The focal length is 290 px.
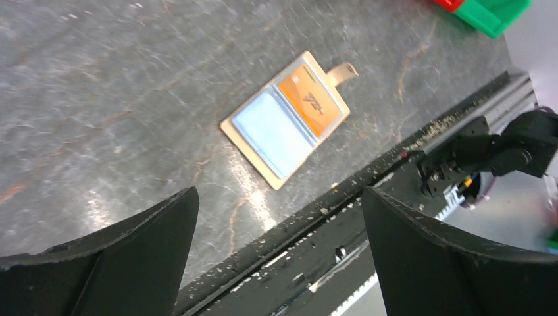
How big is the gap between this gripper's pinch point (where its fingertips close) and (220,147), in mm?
193

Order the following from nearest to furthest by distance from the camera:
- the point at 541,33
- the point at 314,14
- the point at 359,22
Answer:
the point at 314,14, the point at 359,22, the point at 541,33

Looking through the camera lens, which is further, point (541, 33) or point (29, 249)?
point (541, 33)

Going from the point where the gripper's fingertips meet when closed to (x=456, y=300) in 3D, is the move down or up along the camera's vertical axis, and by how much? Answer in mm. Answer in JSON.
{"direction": "down", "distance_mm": 17}

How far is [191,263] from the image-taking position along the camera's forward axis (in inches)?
12.21

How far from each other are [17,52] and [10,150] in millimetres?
86

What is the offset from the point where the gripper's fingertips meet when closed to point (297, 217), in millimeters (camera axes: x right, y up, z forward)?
(19, -57, 220)

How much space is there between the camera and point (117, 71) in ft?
0.93

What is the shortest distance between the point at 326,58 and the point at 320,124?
9.5 centimetres

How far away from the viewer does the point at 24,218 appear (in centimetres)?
25.0

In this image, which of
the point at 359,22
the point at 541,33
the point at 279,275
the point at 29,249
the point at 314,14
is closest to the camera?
the point at 29,249

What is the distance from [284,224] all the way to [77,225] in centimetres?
21.8

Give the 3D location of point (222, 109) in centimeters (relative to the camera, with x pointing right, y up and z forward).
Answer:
(-7.1, 5.7, 32.8)

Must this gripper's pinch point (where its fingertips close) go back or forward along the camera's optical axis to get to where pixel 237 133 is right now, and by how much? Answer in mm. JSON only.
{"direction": "forward", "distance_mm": 180}

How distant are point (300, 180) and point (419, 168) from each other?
0.22 m

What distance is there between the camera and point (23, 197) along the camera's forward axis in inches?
9.84

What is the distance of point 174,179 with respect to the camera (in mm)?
304

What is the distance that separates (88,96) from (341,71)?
291 millimetres

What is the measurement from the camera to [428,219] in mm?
99

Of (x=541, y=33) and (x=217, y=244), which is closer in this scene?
(x=217, y=244)

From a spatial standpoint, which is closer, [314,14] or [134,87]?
[134,87]

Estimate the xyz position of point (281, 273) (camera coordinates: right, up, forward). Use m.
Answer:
(-0.002, -0.143, 0.356)

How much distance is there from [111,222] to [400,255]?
10.90 inches

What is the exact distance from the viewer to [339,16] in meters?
0.40

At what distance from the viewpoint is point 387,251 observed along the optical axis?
0.11 meters

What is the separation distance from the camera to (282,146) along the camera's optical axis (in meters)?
0.35

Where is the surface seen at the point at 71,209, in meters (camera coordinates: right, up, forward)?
(-0.199, -0.047, 0.265)
